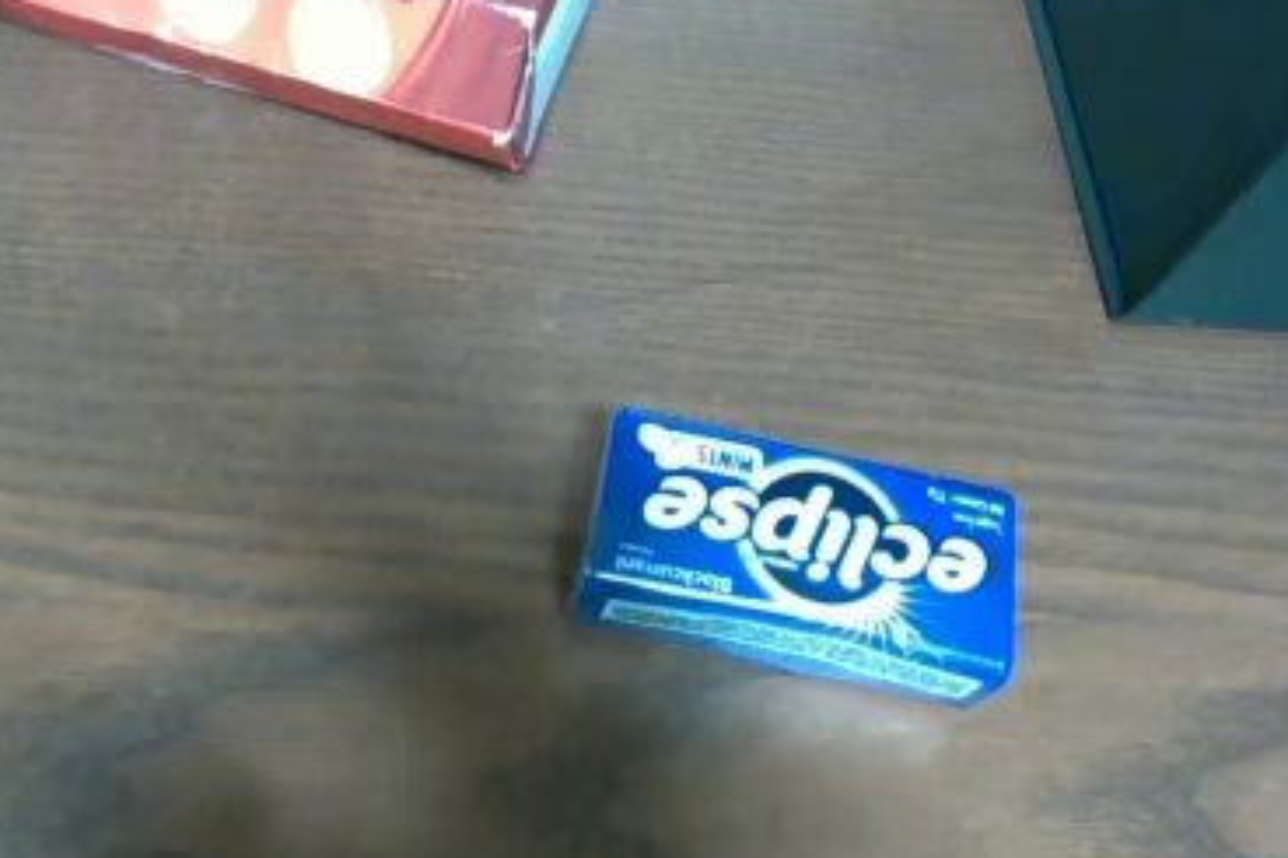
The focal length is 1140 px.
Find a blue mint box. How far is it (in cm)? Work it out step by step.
Location: (796, 555)
Edge pixels: (593, 512), (1014, 605)
Size in the image = sqrt((1014 - 593)^2 + (605 - 512)^2) = 431 px
Physical size ≈ 7.5 cm
Distance from the camera = focal length * physical size / size in the image = 1140 * 7.5 / 431 = 19.8 cm
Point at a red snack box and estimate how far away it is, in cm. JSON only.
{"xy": [414, 43], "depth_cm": 22.7}
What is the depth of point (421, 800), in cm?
19.9
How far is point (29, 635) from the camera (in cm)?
20.5
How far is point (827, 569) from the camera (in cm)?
19.8
